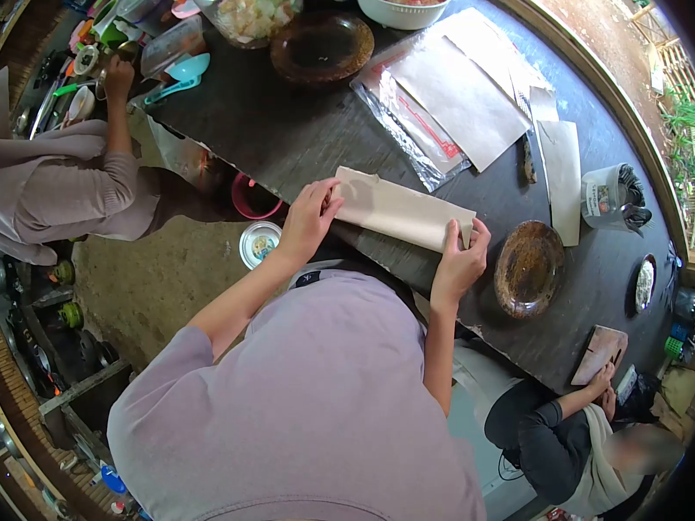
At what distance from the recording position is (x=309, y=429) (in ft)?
0.61

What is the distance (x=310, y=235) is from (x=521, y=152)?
1.489ft

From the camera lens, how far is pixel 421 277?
0.48 meters

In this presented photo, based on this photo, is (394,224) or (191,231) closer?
(394,224)

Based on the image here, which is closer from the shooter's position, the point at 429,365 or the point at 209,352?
the point at 209,352

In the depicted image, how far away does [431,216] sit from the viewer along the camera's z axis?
0.46 m

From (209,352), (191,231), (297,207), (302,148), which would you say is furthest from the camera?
(191,231)

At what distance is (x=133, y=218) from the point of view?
0.55 m

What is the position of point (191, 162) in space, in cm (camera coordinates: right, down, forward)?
(-73.7, -46.8, 105.1)

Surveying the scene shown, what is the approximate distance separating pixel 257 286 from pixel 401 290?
0.902ft

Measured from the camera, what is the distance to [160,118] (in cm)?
45.0

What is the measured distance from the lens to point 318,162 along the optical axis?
0.46m

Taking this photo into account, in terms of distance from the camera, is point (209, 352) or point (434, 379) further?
point (434, 379)

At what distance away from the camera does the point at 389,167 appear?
0.46 meters

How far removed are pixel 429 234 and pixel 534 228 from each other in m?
0.23

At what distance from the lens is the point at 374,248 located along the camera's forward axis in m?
0.48

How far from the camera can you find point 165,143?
0.81 m

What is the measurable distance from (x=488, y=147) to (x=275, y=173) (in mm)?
415

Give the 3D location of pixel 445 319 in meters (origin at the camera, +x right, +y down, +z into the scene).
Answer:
(0.166, 0.099, 0.421)

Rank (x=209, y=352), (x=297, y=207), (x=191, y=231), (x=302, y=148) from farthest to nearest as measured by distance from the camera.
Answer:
(x=191, y=231) > (x=302, y=148) > (x=297, y=207) > (x=209, y=352)

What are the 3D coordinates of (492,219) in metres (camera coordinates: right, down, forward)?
(0.281, -0.075, 0.456)

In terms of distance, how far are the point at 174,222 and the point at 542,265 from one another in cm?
178.0

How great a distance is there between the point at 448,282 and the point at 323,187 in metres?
0.25
